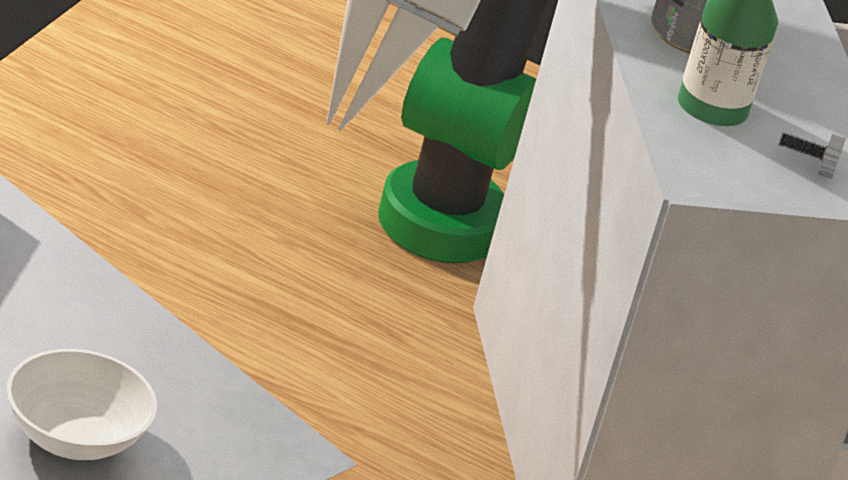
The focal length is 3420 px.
distance between the bowl at (80, 403) and the bolt at (817, 151) ... 0.58 metres
camera range to the bolt at (817, 151) ... 2.31 metres
depth to the spot at (646, 399) ... 2.35 metres
measured depth of the bowl at (80, 403) ... 2.49 metres
